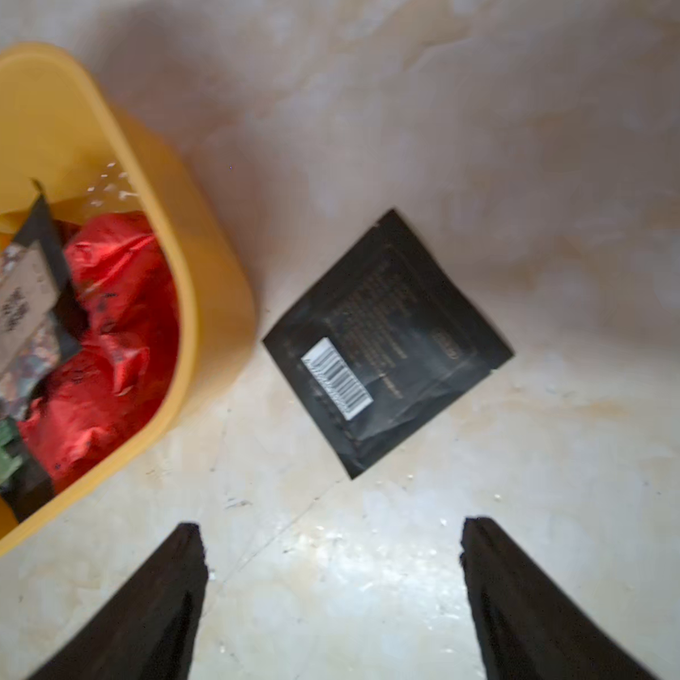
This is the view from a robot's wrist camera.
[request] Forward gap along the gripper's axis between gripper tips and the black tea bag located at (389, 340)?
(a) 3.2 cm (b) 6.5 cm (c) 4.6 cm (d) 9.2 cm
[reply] d
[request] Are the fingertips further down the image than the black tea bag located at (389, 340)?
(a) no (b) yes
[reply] b
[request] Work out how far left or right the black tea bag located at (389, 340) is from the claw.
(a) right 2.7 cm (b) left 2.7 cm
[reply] a
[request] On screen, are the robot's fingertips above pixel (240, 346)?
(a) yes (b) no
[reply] b
